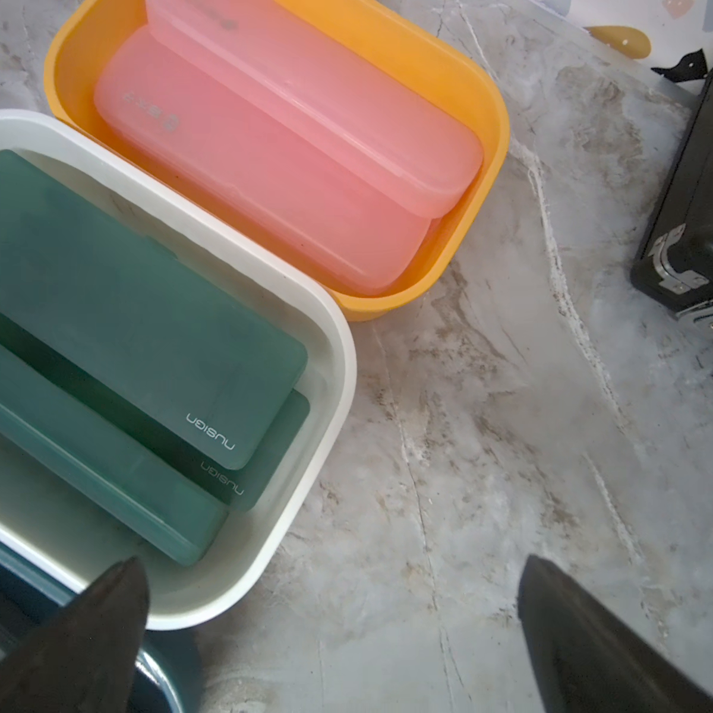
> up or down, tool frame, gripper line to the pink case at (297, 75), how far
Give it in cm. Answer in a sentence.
For the arm to point straight at the pink case at (297, 75), its up/down shift in the gripper's own frame is 11.8cm up.
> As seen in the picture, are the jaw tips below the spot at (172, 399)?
Yes.
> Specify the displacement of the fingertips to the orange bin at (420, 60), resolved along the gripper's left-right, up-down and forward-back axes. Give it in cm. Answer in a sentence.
To land the fingertips on the orange bin, translate the gripper 5.0cm right, 12.8cm up and 23.0cm forward.
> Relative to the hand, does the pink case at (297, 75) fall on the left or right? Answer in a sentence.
With the gripper as reference, the pink case at (297, 75) sits to the left.
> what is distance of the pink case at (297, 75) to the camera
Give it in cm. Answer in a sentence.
The range from the camera to the pink case at (297, 75) is 22.3cm.
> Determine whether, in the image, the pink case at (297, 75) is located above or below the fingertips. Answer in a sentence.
In the image, the pink case at (297, 75) is above the fingertips.
